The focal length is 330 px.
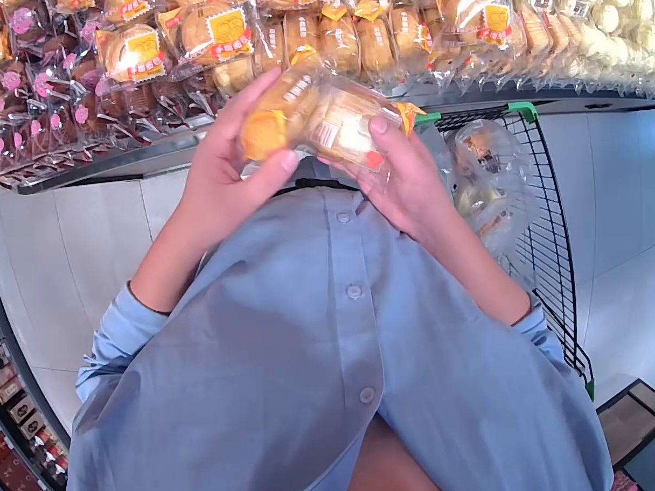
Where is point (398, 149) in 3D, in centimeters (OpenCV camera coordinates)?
(6.2, -8.2, 27.2)

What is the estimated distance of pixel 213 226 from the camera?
0.261 metres

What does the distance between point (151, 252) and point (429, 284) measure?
26.3 centimetres

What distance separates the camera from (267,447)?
0.166 metres

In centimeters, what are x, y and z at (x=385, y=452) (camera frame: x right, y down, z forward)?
(3.5, 12.8, 17.2)

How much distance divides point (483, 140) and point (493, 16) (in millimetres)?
563

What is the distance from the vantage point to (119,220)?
1437 mm

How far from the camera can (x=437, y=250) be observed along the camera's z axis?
0.340 meters

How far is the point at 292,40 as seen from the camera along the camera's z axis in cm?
34.3

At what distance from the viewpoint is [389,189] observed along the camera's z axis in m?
0.322

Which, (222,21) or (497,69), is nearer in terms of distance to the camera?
(222,21)

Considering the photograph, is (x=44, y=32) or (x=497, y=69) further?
(x=497, y=69)

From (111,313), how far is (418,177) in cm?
34.1

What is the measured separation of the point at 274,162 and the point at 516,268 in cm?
88.4

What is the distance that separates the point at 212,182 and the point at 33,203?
1.704 m

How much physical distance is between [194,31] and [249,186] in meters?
0.202

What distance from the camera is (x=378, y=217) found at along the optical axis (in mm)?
340

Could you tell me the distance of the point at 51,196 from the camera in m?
1.235

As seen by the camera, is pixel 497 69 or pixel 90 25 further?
pixel 497 69

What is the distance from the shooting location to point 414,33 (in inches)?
13.34

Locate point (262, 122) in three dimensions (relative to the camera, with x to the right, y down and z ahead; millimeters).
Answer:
(-46, -88, 223)
